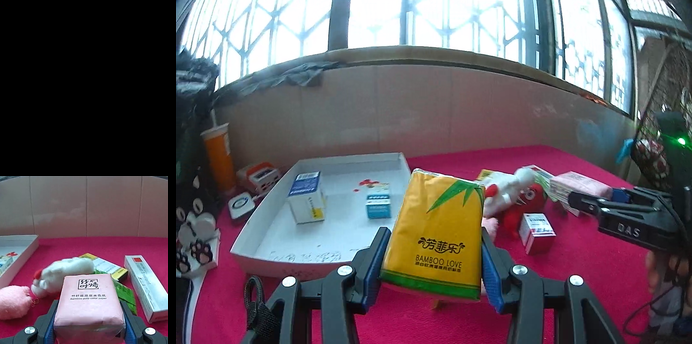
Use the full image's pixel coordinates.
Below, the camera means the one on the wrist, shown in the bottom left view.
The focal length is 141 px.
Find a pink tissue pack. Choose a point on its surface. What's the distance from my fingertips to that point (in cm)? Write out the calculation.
Where the fingertips would meet: at (89, 305), depth: about 12.9 cm
Pink tissue pack: at (88, 306), depth: about 9.8 cm
Forward = object depth - fingertip depth = 9.8 - 12.9 = -3.1 cm
Right of the fingertips: about -0.1 cm
Down from the fingertips: about -0.9 cm
Straight-line distance = sqrt(forward^2 + right^2 + down^2) = sqrt((-3.1)^2 + (-0.1)^2 + (-0.9)^2) = 3.2 cm
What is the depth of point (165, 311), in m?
0.18
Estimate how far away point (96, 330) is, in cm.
8.6
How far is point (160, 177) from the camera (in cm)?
43.6
